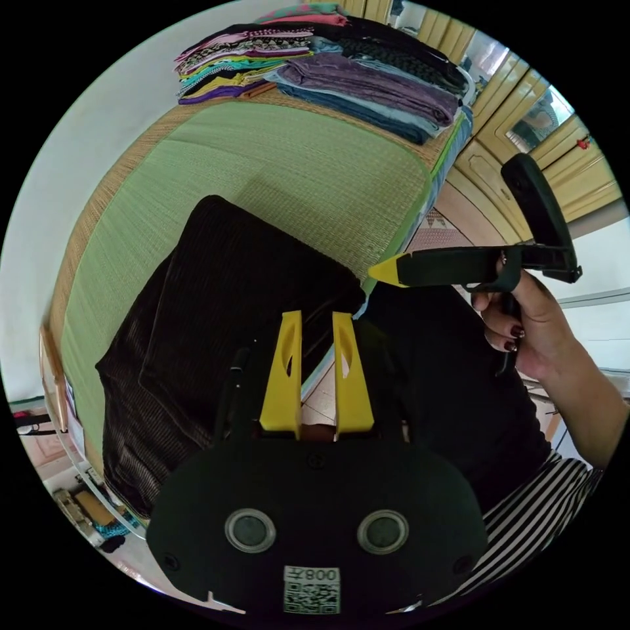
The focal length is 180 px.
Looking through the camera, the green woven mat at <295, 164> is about 25.9 cm away.
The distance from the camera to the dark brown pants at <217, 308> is 20.2 cm.
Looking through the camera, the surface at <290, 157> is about 26.0 cm away.
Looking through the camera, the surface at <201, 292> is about 19.9 cm away.
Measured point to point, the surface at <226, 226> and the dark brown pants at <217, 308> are 10.2 cm apart.
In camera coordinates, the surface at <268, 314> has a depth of 20.4 cm.
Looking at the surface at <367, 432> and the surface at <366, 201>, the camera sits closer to the surface at <367, 432>.
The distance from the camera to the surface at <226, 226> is 19.2 cm.
